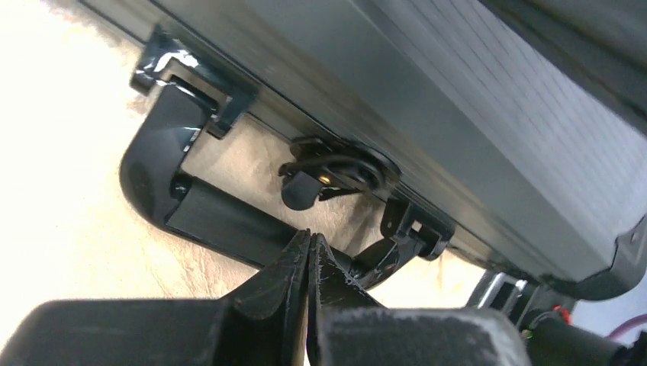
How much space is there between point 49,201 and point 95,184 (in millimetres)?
16

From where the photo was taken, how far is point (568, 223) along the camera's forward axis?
0.395 ft

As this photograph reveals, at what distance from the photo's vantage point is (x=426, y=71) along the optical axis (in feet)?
0.26

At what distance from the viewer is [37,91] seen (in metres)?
0.12

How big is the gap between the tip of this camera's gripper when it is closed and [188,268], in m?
0.06

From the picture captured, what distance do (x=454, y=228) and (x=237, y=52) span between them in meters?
0.13

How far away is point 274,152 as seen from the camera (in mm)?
165

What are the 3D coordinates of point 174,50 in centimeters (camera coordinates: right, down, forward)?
(-4.8, -4.2, 10.0)

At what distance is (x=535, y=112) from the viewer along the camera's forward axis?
105 millimetres

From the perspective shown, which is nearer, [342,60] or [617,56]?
[617,56]

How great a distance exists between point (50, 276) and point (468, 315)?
0.502 ft

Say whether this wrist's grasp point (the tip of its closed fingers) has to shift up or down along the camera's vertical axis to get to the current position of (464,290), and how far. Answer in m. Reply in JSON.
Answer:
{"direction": "down", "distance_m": 0.056}

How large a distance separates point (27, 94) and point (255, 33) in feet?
0.33

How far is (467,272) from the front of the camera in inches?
9.86

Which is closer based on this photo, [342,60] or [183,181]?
[342,60]

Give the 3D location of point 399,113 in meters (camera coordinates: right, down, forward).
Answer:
(0.019, -0.019, 0.086)

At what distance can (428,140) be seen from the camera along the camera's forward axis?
9.2cm

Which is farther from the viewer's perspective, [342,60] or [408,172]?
[408,172]

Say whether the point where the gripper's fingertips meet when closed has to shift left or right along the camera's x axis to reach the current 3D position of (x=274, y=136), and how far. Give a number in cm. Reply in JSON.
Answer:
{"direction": "left", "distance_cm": 1.9}

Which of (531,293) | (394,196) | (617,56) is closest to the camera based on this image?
(617,56)

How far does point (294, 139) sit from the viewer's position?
0.14 metres

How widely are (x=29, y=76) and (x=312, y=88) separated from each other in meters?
0.11

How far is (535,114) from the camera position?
105mm

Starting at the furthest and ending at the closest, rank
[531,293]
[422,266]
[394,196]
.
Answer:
[531,293] → [422,266] → [394,196]

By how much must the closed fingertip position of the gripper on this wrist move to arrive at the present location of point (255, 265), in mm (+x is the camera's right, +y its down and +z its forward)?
(-25, 12, 1)

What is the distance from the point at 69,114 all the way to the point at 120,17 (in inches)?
1.80

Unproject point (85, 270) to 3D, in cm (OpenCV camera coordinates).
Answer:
(-9.7, 3.4, 13.0)
